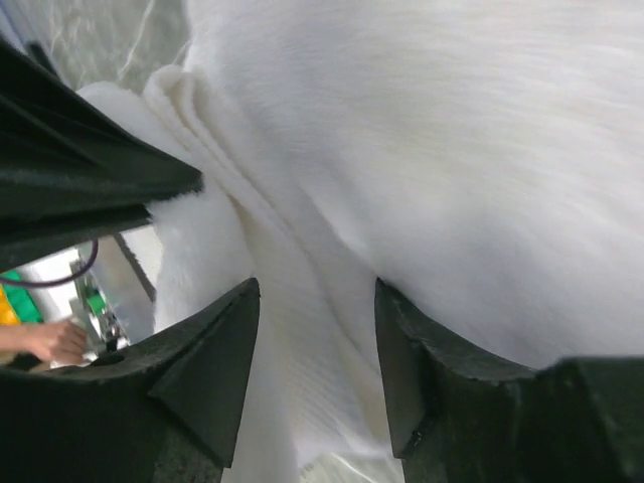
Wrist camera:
Of the two, pixel [348, 114] and pixel [406, 451], the one nearest the camera is pixel [406, 451].
Between pixel [192, 434] and pixel [138, 125], the one that lies farther from the camera is pixel [138, 125].
The range from the camera to pixel [602, 35] is 0.08 m.
The actual distance between pixel [348, 114] and pixel [602, 35] is close to 0.07 m.
Along the camera's viewing axis, pixel [482, 263] is 0.11 m out.
